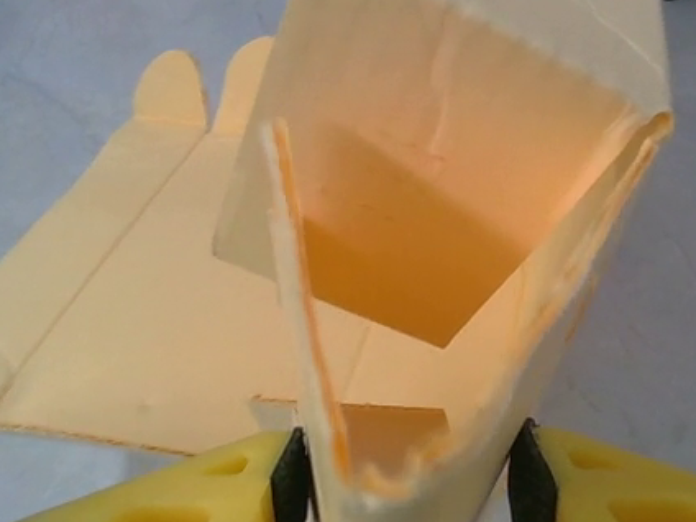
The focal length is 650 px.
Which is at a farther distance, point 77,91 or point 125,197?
point 77,91

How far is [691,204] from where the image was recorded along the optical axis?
240 millimetres

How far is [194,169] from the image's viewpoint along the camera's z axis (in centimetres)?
31.0

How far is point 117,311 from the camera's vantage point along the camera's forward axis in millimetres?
273

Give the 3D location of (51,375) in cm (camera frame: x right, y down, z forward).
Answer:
(-11.6, 4.4, 26.4)

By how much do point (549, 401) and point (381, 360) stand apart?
0.197ft

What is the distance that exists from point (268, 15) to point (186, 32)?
0.163 ft

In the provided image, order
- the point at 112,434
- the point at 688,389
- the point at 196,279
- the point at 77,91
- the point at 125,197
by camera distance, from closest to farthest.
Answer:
the point at 688,389 < the point at 112,434 < the point at 196,279 < the point at 125,197 < the point at 77,91

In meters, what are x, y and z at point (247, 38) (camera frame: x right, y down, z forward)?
(-0.056, -0.123, 0.354)

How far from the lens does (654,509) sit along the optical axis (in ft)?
0.227

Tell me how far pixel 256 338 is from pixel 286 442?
170 millimetres

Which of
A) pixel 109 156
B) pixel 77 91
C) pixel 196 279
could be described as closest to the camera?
pixel 196 279

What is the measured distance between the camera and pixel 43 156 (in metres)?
0.346

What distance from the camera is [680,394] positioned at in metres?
0.208

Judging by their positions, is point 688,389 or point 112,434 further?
point 112,434

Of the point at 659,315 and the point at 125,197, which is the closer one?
the point at 659,315

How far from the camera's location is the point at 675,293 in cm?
22.4

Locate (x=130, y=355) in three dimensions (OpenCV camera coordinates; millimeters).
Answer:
(-84, 36, 260)

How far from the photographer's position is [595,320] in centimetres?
22.8

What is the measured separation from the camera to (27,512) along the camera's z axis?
248 mm

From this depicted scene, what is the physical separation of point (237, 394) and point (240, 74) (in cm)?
17.6

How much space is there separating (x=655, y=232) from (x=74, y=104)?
0.305 meters

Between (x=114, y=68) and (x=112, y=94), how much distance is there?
0.022 metres
